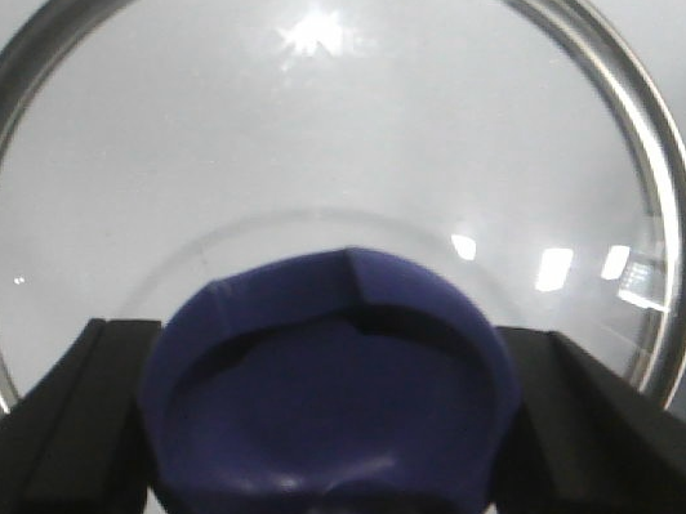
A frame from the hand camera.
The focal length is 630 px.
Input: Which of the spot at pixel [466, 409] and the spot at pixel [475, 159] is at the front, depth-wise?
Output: the spot at pixel [466, 409]
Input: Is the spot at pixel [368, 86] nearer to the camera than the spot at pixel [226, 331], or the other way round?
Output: the spot at pixel [226, 331]
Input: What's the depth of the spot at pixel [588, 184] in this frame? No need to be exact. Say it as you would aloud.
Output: nine inches
